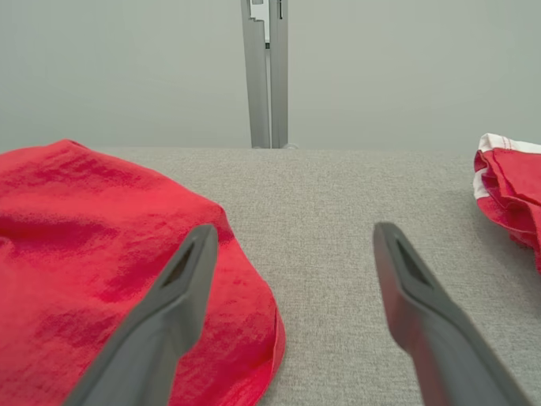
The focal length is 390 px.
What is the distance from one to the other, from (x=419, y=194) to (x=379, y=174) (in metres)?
0.05

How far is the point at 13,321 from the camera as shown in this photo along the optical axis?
5.80 inches

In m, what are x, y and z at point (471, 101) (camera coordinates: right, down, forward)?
(0.360, -0.182, 0.685)

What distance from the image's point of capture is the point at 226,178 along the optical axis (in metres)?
0.38

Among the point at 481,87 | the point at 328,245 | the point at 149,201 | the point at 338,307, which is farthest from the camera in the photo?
the point at 481,87

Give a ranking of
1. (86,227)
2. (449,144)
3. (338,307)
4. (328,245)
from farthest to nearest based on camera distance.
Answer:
(449,144)
(328,245)
(338,307)
(86,227)

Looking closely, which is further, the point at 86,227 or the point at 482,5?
the point at 482,5

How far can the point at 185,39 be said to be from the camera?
673 mm

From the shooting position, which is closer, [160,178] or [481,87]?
[160,178]

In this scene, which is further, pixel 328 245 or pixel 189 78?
pixel 189 78

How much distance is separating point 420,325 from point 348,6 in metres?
0.66

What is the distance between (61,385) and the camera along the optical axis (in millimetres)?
146

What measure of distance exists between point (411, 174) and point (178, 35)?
489 millimetres

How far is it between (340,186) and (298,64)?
39.7cm

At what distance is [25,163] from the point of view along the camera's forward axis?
7.19 inches

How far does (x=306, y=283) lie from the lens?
25.3 centimetres

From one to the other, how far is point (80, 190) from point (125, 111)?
617 mm

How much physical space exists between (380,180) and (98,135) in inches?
24.30

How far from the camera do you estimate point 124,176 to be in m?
0.20

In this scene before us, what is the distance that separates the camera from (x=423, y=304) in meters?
0.08

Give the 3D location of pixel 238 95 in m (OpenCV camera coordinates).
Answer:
(-0.058, -0.199, 0.718)

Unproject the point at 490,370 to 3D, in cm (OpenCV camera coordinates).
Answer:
(3.6, 2.8, 6.2)

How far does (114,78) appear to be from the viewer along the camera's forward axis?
72.0cm
